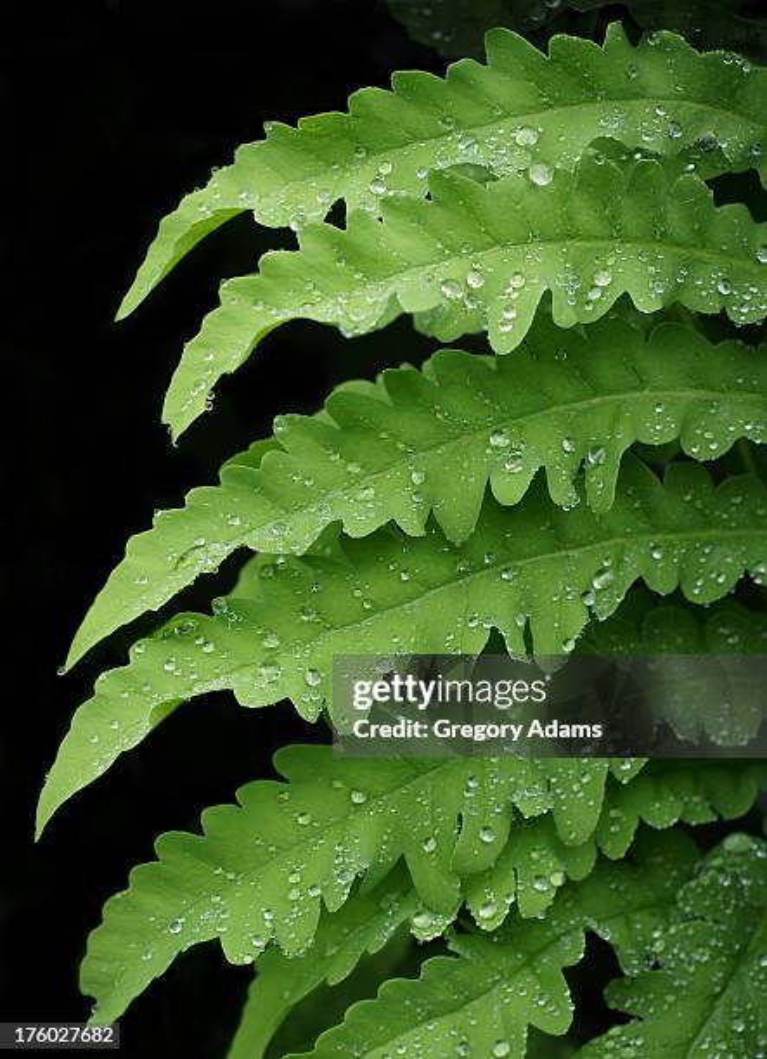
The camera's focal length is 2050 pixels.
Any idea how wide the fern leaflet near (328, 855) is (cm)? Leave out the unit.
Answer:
2.3
